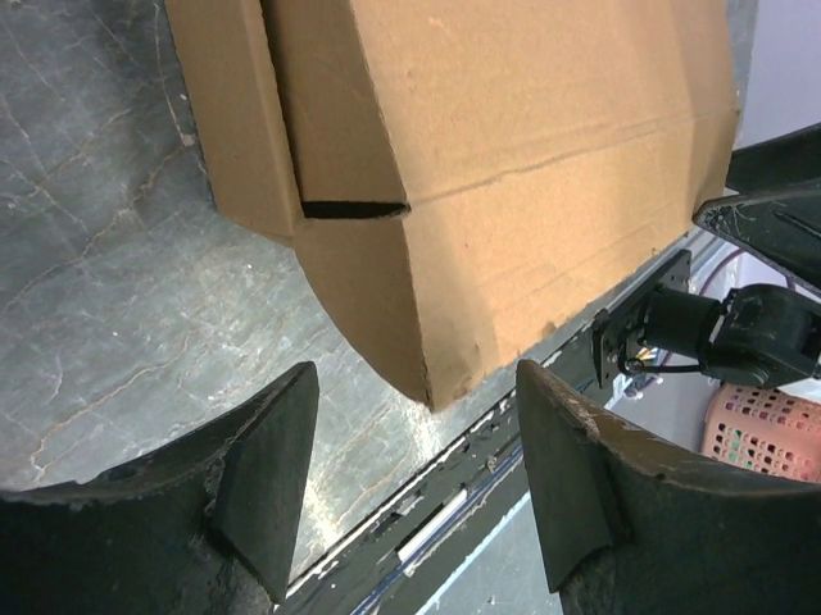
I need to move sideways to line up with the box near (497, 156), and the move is 0.025m to the right.
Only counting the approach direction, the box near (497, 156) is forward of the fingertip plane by 0.044m.
